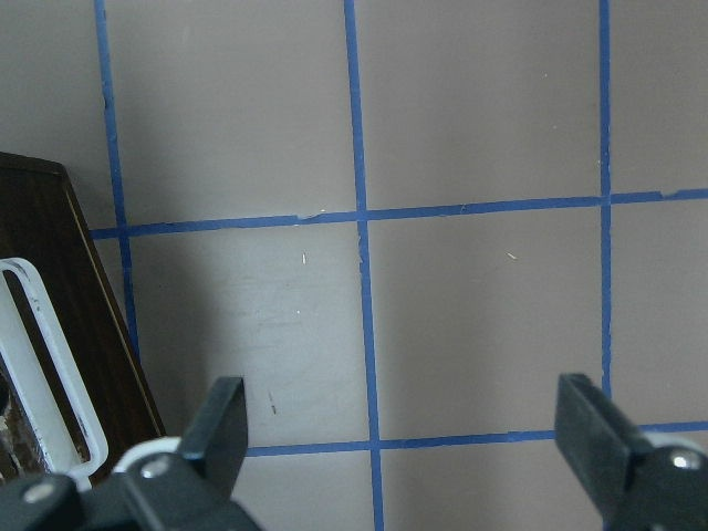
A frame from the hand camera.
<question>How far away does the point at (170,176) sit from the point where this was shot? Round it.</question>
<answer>Around 20 in.</answer>
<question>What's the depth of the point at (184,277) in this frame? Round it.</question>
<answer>That's 20 in.</answer>
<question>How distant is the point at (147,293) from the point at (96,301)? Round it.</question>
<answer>Approximately 2 in.</answer>
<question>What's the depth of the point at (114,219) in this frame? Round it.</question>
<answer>It's roughly 20 in from the lens.</answer>
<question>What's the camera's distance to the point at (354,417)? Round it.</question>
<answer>Estimated at 21 in.</answer>
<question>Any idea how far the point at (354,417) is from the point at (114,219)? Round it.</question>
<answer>Estimated: 12 in.</answer>
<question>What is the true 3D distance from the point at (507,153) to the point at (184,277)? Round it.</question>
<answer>About 13 in.</answer>
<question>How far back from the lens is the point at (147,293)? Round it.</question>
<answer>Its depth is about 20 in.</answer>
